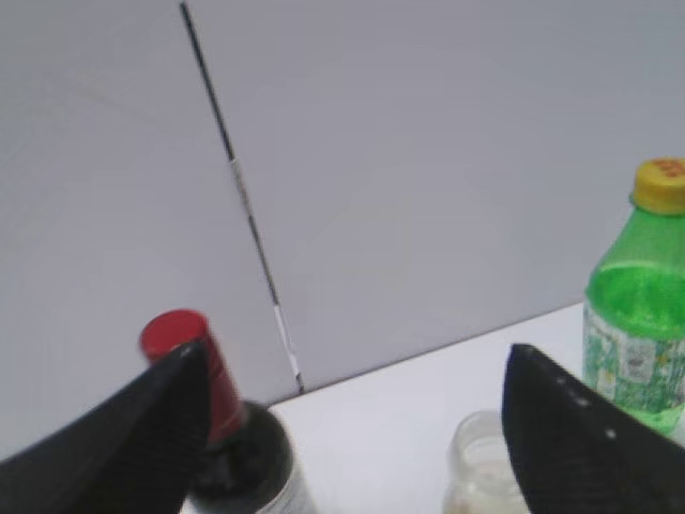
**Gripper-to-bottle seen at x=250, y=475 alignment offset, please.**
Left by 0.045 m, down by 0.117 m

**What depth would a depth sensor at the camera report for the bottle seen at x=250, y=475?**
0.245 m

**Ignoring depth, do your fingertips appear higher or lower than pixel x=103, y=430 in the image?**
Higher

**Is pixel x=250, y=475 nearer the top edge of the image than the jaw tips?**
No

